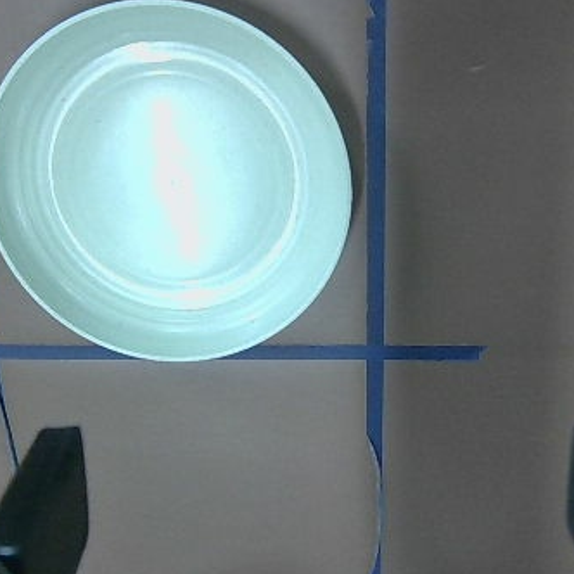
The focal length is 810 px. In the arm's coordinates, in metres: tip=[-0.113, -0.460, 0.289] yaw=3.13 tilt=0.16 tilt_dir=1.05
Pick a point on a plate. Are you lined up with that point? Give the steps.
Plate: at (168, 170)
Spot straight below the gripper: (341, 144)
Gap right in the image ≈ -0.093 m
Gap up in the image ≈ -0.017 m
Image right, in the arm's axes = (cos(yaw), sin(yaw)) = (cos(3.13), sin(3.13)) = (-1.000, 0.012)
Image up, in the arm's axes = (-sin(yaw), cos(yaw)) = (-0.012, -1.000)
Move = gap right × image right + gap up × image up = -0.093 × (-1.000, 0.012) + (-0.017) × (-0.012, -1.000) = (0.093, 0.016) m
New position = tip + move = (-0.113, -0.460) + (0.093, 0.016) = (-0.020, -0.444) m
Length of the move = √(0.093² + 0.016²) = 0.094 m
Lined up (within 0.02 m)? 0.094 ≥ 0.02, so no
